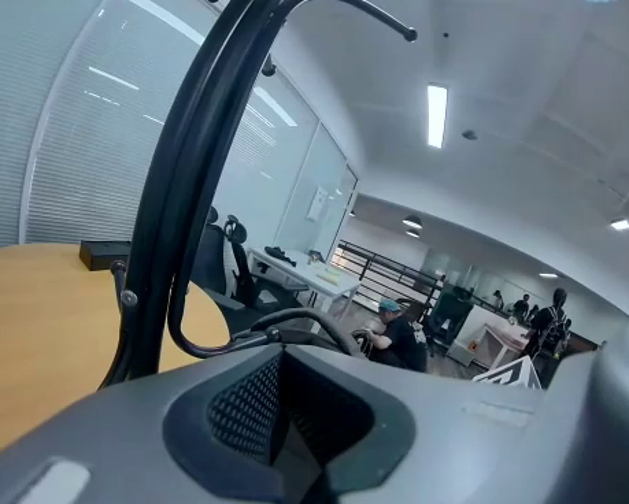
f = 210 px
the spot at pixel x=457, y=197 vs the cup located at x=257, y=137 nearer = Cup not found
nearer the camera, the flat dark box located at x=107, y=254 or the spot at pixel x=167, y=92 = The flat dark box located at x=107, y=254
